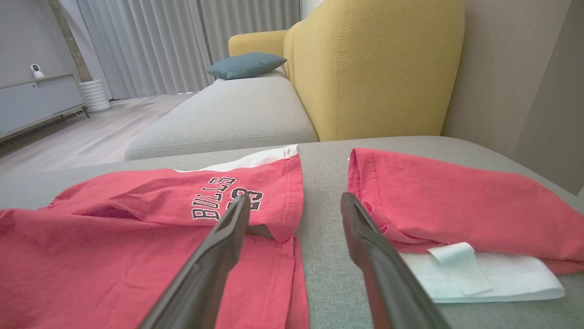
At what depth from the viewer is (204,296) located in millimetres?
64

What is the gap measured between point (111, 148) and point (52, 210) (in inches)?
70.35

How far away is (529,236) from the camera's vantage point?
6.97 inches

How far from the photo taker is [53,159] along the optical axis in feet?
4.913

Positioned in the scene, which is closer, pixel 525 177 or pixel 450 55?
pixel 525 177

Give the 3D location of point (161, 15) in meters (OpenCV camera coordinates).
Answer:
(-1.770, -2.275, 2.957)

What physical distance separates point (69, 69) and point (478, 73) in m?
4.007

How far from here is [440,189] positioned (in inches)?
8.09

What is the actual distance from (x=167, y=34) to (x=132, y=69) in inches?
29.71

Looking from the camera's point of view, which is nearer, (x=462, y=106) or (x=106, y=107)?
(x=462, y=106)

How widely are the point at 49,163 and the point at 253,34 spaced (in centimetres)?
227.0

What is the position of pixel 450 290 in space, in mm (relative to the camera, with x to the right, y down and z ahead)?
(116, 79, 161)

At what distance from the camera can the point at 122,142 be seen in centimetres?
169.1

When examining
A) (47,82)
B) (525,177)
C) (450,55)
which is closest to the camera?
(525,177)

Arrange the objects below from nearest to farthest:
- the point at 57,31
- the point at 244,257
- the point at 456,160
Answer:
the point at 244,257, the point at 456,160, the point at 57,31

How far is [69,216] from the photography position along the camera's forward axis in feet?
0.598

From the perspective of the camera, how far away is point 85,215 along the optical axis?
187 millimetres

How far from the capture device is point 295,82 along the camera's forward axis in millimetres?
1312

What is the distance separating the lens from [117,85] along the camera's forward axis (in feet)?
10.925

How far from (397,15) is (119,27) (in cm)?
404.5

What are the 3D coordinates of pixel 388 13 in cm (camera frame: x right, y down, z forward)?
(19.1, -33.5, 43.4)

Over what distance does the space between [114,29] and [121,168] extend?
3.952m

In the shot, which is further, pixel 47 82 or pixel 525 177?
pixel 47 82
